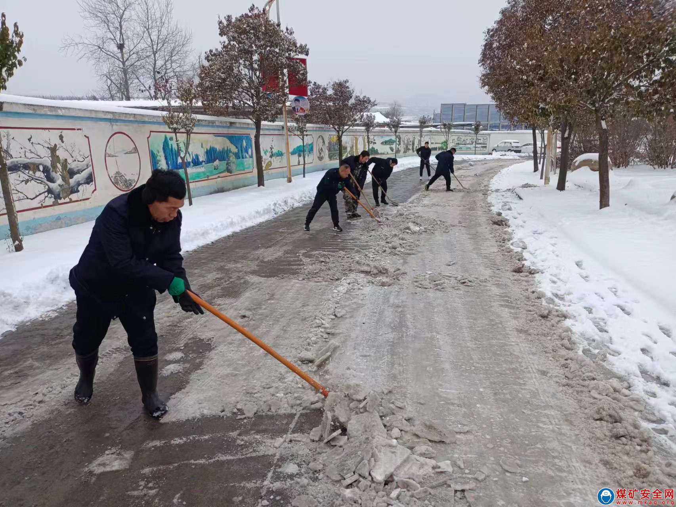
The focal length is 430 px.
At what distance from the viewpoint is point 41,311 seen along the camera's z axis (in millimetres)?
4906

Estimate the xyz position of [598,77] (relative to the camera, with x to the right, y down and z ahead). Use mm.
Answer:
(5162, -3492, 8461)

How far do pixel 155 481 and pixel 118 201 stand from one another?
1.68 meters

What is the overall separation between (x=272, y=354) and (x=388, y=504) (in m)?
1.34

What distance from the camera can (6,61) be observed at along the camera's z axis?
6184 millimetres

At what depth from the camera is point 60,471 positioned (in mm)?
2518

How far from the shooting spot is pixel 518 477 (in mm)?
2404

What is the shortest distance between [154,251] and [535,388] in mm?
2941

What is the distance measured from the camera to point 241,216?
10.2 metres

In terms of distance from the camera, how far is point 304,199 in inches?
566

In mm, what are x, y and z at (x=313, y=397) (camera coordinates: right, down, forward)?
(-182, 1061, 3143)

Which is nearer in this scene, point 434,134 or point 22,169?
point 22,169

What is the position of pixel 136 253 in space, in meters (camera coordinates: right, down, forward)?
(-1.30, 0.00, 2.77)

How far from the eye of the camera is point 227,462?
8.41ft

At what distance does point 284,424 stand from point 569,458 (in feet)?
5.82

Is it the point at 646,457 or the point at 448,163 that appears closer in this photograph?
the point at 646,457

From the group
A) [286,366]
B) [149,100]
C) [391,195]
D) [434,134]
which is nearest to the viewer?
[286,366]

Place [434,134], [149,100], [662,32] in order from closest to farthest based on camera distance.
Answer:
1. [662,32]
2. [149,100]
3. [434,134]

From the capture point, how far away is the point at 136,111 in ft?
35.1

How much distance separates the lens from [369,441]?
2.63 meters

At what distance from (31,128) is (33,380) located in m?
6.43

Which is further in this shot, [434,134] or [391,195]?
[434,134]

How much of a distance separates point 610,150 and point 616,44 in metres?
12.0
